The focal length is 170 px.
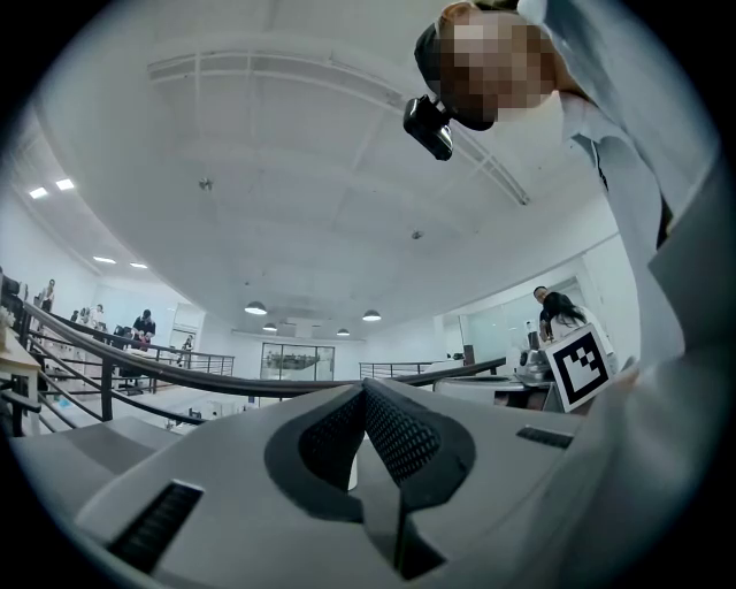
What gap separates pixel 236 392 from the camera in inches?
24.26

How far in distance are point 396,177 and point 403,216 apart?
86.0 centimetres

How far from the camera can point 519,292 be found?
368.8cm

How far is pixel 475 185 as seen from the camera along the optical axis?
93.98 inches

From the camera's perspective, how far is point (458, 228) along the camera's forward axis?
328.6cm

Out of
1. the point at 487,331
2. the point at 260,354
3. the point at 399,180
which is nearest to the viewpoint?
the point at 399,180

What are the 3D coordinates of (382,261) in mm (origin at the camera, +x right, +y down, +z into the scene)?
(359, -851, 4501)

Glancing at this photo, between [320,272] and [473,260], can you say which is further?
[320,272]

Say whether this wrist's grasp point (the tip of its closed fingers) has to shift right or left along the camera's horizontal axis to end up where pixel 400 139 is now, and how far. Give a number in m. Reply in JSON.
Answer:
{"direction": "right", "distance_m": 0.415}

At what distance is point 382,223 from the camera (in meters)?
3.33

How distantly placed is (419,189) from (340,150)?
1.38m

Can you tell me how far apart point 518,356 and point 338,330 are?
645.2 centimetres

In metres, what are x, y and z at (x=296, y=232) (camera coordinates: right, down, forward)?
(-1.538, -1.298, 3.418)

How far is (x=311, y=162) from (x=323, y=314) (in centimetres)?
590.5

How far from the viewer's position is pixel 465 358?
3359 millimetres

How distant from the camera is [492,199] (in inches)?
101.69

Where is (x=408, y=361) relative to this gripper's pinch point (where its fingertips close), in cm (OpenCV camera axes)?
(128.3, 213.4, 519.9)

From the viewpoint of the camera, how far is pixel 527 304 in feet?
11.93

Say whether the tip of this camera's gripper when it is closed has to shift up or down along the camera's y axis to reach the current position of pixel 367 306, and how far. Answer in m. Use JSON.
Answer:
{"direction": "down", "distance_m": 0.449}

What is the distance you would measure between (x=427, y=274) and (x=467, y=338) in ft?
8.45

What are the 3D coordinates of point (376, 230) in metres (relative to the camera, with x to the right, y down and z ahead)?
(0.165, -1.325, 3.497)

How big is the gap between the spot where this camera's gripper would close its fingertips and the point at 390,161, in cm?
285.5

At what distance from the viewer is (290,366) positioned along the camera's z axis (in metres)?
6.22

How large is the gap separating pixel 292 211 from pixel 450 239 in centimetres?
343.5

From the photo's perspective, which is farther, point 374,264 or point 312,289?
point 312,289

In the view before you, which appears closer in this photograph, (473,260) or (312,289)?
(473,260)

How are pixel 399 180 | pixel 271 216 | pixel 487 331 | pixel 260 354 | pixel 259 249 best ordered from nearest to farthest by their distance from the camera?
1. pixel 399 180
2. pixel 271 216
3. pixel 259 249
4. pixel 487 331
5. pixel 260 354
